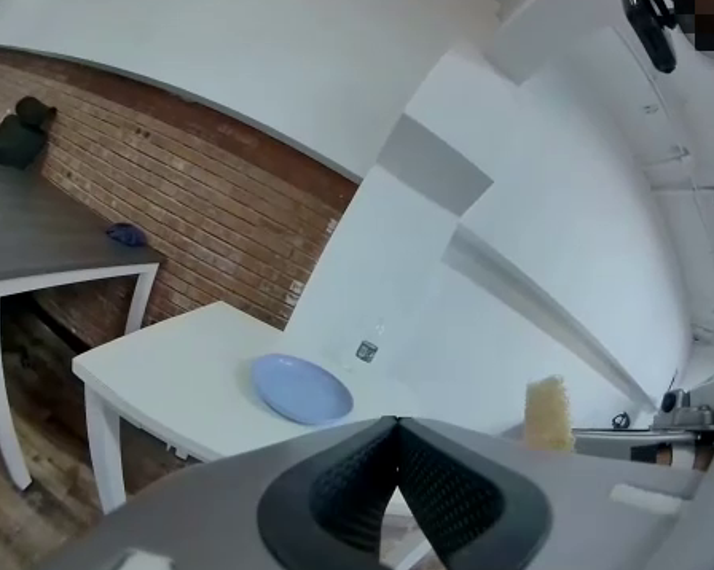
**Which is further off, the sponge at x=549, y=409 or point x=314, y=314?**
point x=314, y=314

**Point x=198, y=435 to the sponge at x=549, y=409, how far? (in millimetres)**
428

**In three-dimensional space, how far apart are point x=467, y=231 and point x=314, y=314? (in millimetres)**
730

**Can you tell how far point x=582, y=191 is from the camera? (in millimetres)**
1014

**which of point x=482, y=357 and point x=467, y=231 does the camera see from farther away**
point x=482, y=357

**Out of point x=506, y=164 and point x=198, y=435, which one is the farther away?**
point x=506, y=164

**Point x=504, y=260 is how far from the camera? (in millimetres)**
1021

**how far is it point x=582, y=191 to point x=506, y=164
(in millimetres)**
625

